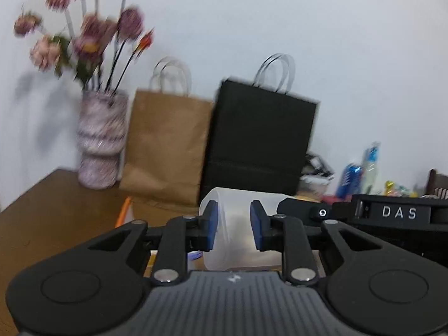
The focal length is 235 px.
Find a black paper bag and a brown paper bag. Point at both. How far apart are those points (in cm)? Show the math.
Black paper bag: pixel (261, 138), depth ~ 56.7 cm
Brown paper bag: pixel (167, 143), depth ~ 56.3 cm
Offset across the image ~ 23.2 cm
Depth offset = 56.7 - 56.3 = 0.4 cm
Straight-line distance = sqrt(offset across the image**2 + depth offset**2) = sqrt(23.2**2 + 0.4**2) = 23.2 cm
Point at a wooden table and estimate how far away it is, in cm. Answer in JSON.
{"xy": [48, 206], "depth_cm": 35.7}
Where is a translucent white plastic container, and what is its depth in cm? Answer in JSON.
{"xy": [236, 222], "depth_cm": 14.3}
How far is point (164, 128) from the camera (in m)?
0.561
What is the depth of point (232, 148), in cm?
55.8
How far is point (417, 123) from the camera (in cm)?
82.2
